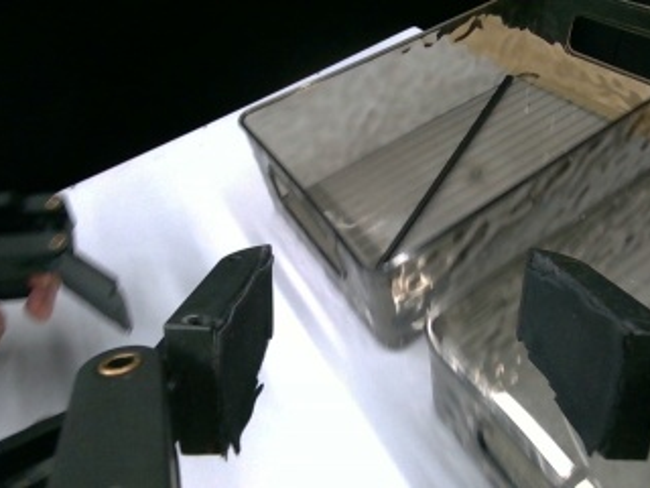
(1) What depth would a depth sensor at the camera report for the point at (x=577, y=226) (cm)?
Solution: 17.9 centimeters
(2) The point at (x=175, y=120) is how far from the point at (x=311, y=55) (cm)?
Solution: 18.7 centimeters
(3) How far does the point at (x=110, y=149) lie from the point of view of this shot (cm)?
Solution: 52.3 centimeters
(4) What's the distance between the point at (x=537, y=177) and the point at (x=110, y=149) (cm)?
Solution: 48.0 centimeters
